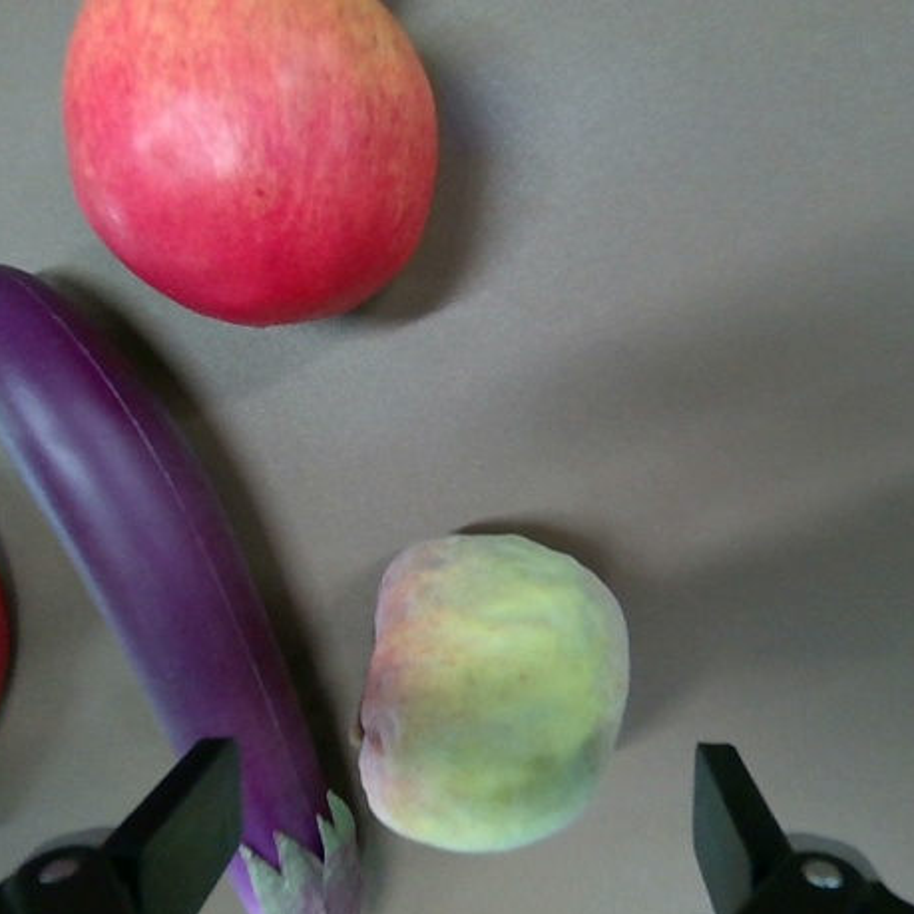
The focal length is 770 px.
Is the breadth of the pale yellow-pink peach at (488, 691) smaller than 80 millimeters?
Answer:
yes
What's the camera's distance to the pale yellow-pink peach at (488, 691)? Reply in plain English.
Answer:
From the lens, the pale yellow-pink peach at (488, 691) is about 0.168 meters away.
